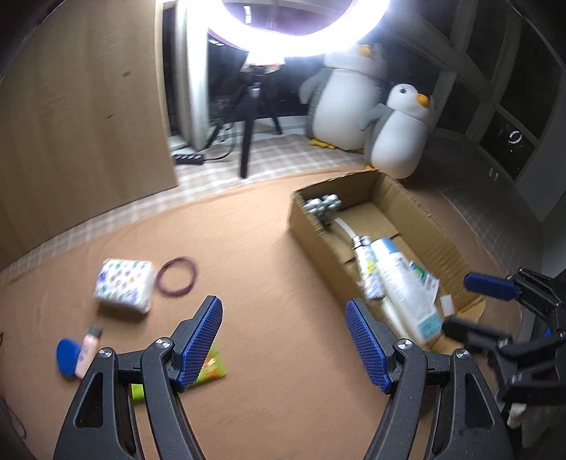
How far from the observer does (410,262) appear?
0.312 m

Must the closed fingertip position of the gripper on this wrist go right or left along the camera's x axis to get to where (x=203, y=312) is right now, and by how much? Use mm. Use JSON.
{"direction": "left", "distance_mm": 36}

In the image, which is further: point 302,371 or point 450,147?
point 450,147

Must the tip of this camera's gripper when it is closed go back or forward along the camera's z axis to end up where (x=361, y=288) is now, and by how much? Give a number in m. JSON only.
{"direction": "forward", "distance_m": 0.084}

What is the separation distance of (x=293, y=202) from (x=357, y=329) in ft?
0.695

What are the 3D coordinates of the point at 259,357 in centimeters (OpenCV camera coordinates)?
(-2.5, 12.8, 21.9)

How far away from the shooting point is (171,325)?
22.2 cm

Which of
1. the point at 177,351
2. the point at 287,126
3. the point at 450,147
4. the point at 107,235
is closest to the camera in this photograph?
the point at 177,351

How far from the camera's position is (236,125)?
0.409 metres

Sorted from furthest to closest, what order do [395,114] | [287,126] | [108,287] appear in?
[287,126]
[395,114]
[108,287]

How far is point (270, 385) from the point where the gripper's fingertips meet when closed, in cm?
14.1

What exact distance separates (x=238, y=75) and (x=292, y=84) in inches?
6.57

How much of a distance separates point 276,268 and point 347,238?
12.2 cm

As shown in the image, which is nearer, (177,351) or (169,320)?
(177,351)

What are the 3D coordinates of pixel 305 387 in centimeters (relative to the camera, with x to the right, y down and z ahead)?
(2.5, 16.1, 20.3)

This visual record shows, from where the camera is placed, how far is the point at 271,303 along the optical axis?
0.847 ft

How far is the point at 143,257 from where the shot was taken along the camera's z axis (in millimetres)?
266

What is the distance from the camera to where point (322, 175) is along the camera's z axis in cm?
41.8

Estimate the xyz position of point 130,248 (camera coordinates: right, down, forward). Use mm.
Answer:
(-228, 10, 270)

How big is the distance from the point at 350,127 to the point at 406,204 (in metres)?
0.239

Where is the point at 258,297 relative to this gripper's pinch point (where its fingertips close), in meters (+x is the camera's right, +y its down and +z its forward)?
(-0.030, 0.033, 0.130)

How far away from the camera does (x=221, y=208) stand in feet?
1.096

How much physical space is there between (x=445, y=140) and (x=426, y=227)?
35.72 inches

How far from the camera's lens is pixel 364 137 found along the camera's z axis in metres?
0.444

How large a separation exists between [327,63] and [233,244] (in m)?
0.436

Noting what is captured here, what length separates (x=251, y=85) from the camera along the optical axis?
32.6cm

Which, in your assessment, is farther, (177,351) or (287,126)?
(287,126)
